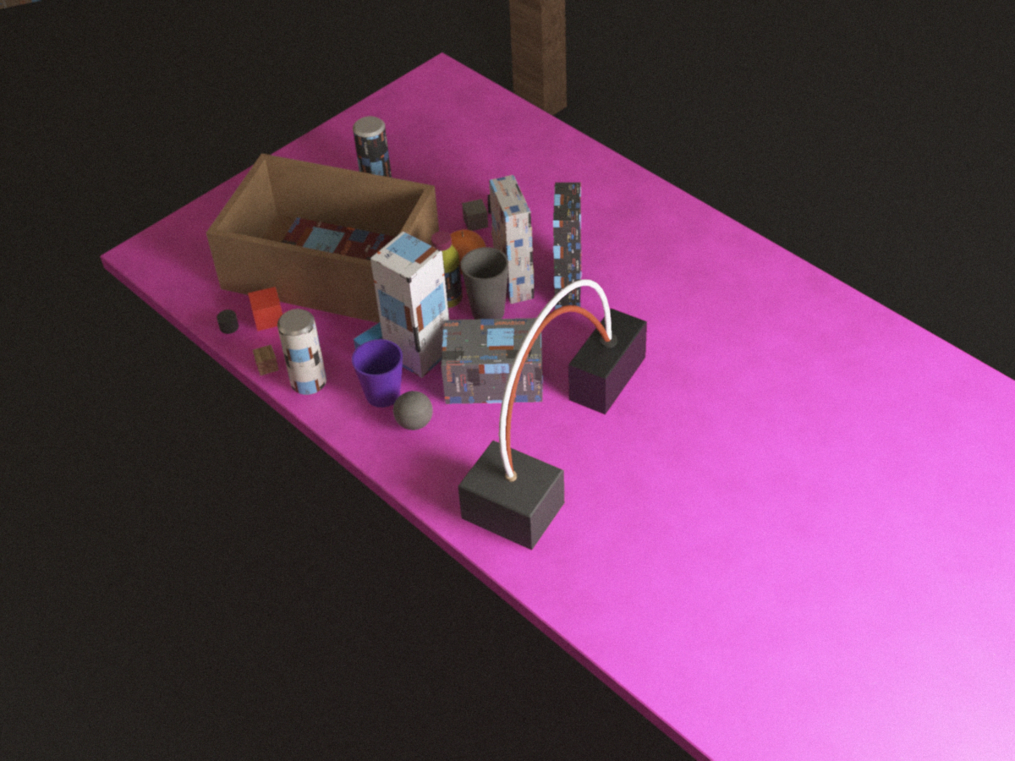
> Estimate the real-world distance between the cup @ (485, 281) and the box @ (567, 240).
About 0.13 meters.
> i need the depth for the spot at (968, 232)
About 3.49 meters.
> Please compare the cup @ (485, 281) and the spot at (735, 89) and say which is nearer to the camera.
The cup @ (485, 281).
